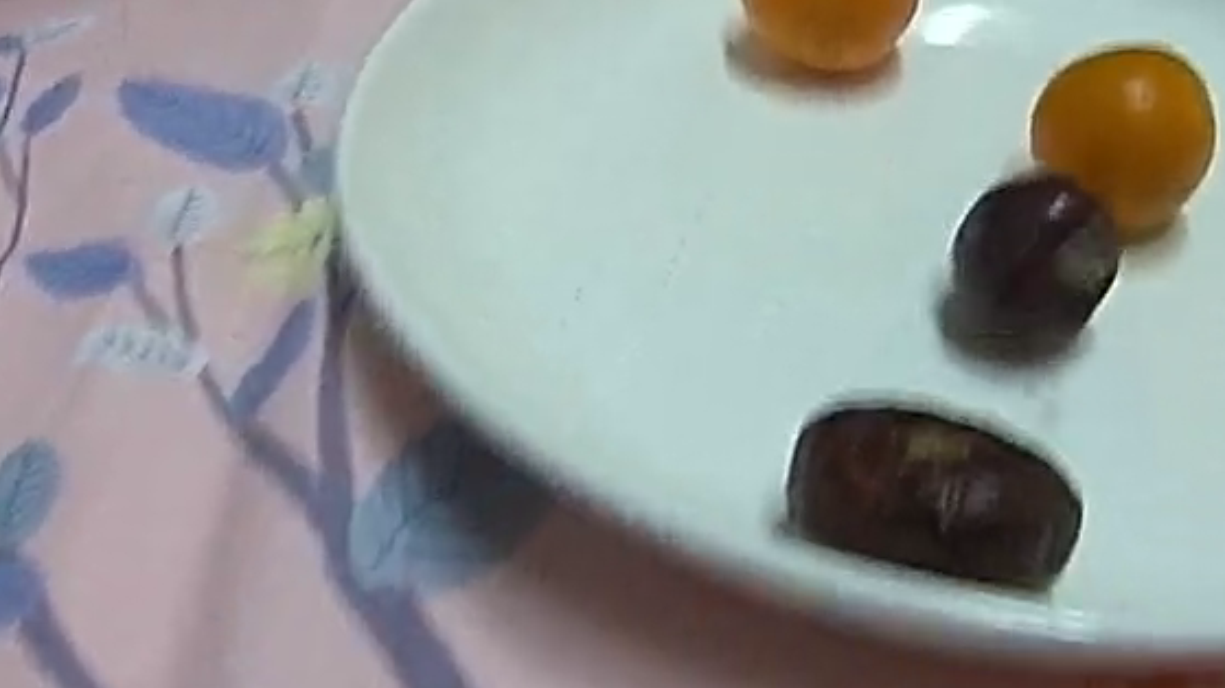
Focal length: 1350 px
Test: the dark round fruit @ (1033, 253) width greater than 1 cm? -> yes
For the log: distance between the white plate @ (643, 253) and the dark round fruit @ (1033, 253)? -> about 7.4 cm
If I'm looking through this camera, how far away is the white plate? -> about 25.5 cm
